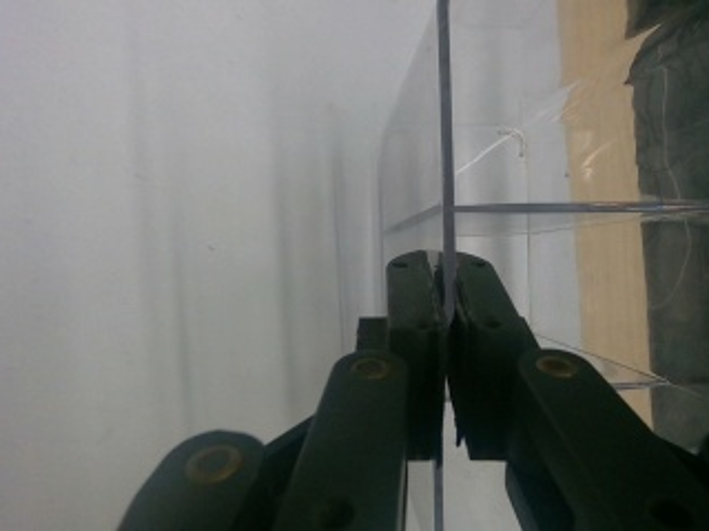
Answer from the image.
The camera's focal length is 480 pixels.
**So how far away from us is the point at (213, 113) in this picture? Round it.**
Approx. 0.18 m.

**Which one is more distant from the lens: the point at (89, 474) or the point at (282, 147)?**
The point at (282, 147).

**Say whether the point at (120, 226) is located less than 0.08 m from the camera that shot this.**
No.

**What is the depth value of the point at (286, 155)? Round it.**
Approx. 0.20 m.

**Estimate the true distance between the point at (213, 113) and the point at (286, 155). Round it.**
Approx. 0.03 m.

